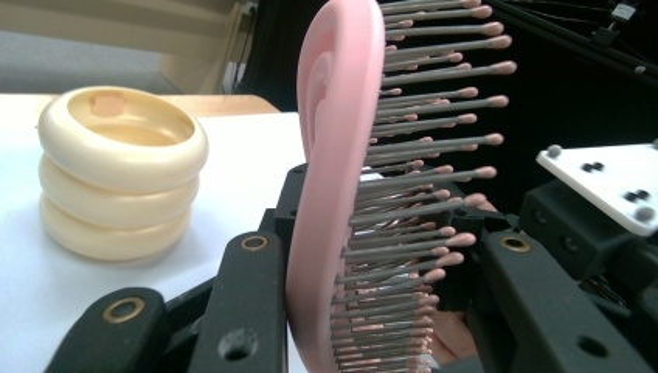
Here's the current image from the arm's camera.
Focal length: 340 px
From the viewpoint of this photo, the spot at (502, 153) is 43.2 inches away.
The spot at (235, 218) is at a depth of 13.5 inches.
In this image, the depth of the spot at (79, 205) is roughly 8.5 inches.
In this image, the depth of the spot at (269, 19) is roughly 53.1 inches.
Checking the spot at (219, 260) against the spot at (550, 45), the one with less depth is the spot at (219, 260).
